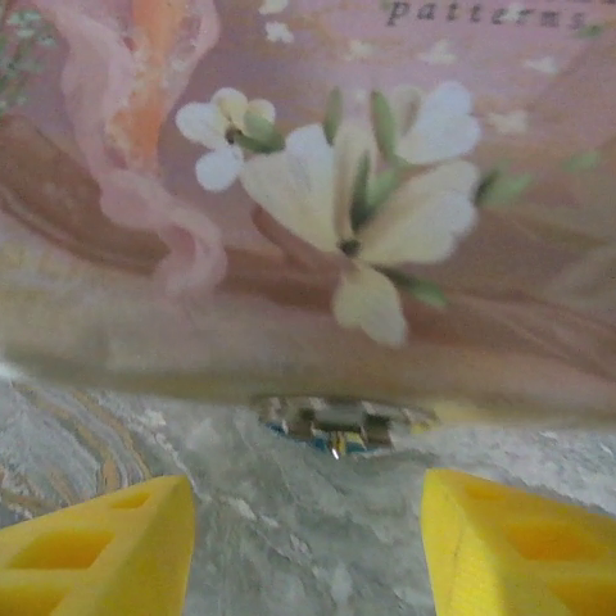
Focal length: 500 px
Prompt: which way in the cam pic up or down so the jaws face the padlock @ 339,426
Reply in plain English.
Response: Up, in the image.

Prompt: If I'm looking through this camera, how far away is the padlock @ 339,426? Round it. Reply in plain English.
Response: Approximately 6 cm.

